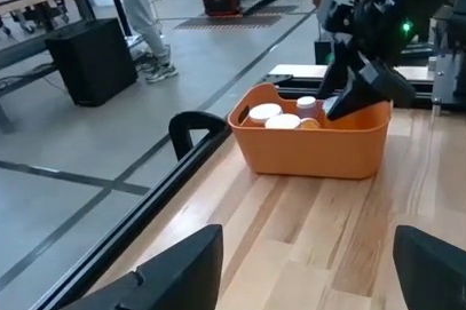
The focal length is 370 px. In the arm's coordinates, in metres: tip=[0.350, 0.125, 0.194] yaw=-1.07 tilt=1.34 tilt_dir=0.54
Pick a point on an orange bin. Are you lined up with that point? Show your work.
Orange bin: at (337, 151)
Where the gripper would land if it went straight down: below the picture
Offset right in the picture: about 0.033 m
Offset up in the picture: about 0.301 m
Picture right, in the arm's axes = (cos(yaw), sin(yaw)) = (cos(-1.07), sin(-1.07)) = (0.480, -0.877)
Picture up, in the arm's axes = (-sin(yaw), cos(yaw)) = (0.877, 0.480)
Move = offset right * picture right + offset up * picture up = 0.033 * (0.480, -0.877) + 0.301 * (0.877, 0.480) = (0.280, 0.116) m
New position = tip + move = (0.350, 0.125) + (0.280, 0.116) = (0.630, 0.241) m
Length of the move = sqrt(0.280^2 + 0.116^2) = 0.303 m
Lined up (within 0.02 m)? 0.303 >= 0.02, so no
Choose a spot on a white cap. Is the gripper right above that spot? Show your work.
White cap: at (265, 111)
Where the gripper would land if it went straight down: below the picture
Offset right in the picture: about -0.052 m
Offset up in the picture: about 0.383 m
Picture right, in the arm's axes = (cos(yaw), sin(yaw)) = (cos(-1.07), sin(-1.07)) = (0.480, -0.877)
Picture up, in the arm's axes = (-sin(yaw), cos(yaw)) = (0.877, 0.480)
Move = offset right * picture right + offset up * picture up = -0.052 * (0.480, -0.877) + 0.383 * (0.877, 0.480) = (0.311, 0.229) m
New position = tip + move = (0.350, 0.125) + (0.311, 0.229) = (0.661, 0.354) m
Length of the move = sqrt(0.311^2 + 0.229^2) = 0.386 m
Lined up (within 0.02 m)? 0.386 >= 0.02, so no
